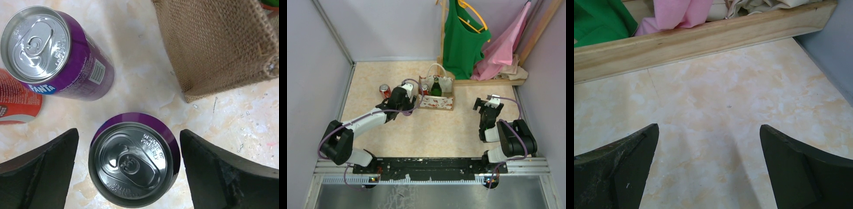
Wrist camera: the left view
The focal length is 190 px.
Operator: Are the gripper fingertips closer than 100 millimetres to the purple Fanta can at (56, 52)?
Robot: yes
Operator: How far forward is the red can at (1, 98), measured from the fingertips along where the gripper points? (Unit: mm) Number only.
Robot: 40
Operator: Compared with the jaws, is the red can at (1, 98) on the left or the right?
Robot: left
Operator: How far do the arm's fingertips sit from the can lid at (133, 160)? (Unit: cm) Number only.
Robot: 4
